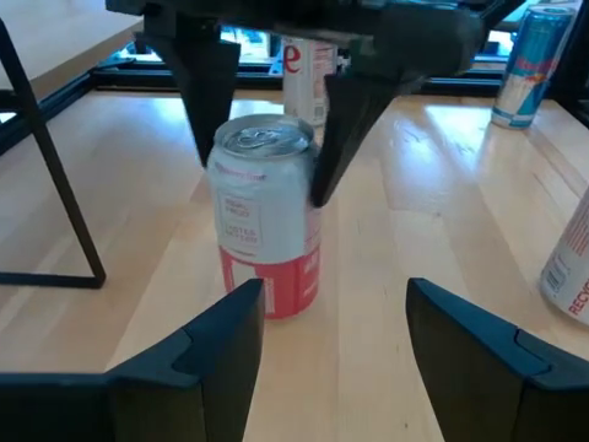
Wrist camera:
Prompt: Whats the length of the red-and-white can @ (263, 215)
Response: approximately 0.123 metres

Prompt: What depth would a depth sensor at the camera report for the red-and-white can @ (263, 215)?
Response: approximately 0.201 metres

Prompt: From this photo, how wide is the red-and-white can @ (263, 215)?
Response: approximately 0.056 metres

